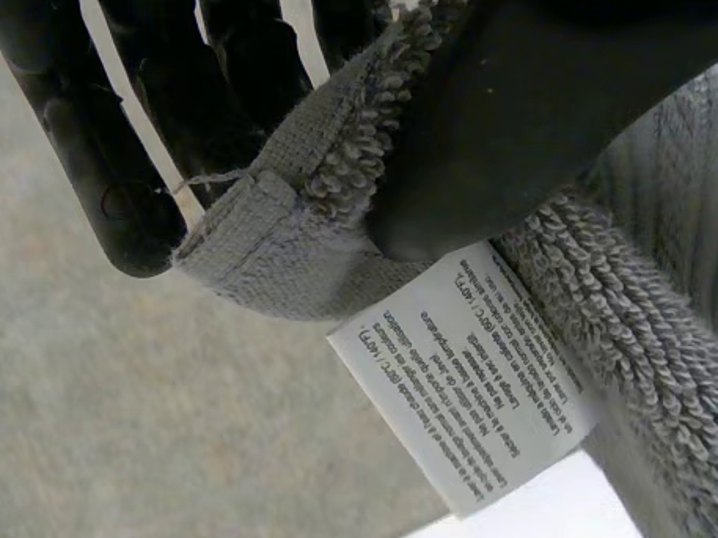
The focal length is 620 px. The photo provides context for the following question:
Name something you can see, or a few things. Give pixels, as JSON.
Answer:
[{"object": "small white care label", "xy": [465, 386]}]

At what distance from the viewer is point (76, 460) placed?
571 mm

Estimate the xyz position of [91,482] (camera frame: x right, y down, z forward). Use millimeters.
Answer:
(-255, 204, 575)

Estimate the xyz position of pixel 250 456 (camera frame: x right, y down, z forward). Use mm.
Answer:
(-108, 188, 611)

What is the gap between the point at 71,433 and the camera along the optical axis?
22.43 inches

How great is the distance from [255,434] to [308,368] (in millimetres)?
84

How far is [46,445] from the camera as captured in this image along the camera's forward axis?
22.22 inches

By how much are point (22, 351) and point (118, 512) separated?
17.9 cm

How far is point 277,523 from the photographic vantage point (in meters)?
0.62

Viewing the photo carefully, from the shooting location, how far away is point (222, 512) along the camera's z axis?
1.987 ft

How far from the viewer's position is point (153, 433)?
1.930ft

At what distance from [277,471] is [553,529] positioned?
0.27m

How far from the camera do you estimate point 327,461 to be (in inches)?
24.83

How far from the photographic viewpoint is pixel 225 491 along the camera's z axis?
60.6 cm
